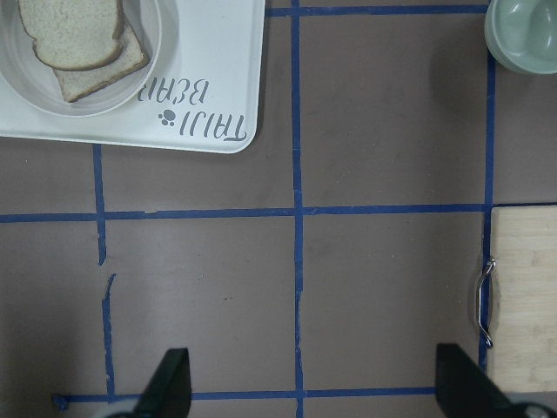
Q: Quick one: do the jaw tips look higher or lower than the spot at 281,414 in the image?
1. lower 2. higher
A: 2.
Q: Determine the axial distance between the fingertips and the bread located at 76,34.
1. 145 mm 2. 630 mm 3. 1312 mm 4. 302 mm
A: 4.
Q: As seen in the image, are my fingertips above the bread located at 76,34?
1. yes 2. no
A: 2.
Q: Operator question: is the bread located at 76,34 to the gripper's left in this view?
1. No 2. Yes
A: 2.
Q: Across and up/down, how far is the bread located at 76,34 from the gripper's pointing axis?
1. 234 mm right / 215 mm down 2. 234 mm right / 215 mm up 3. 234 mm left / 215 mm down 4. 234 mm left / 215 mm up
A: 4.
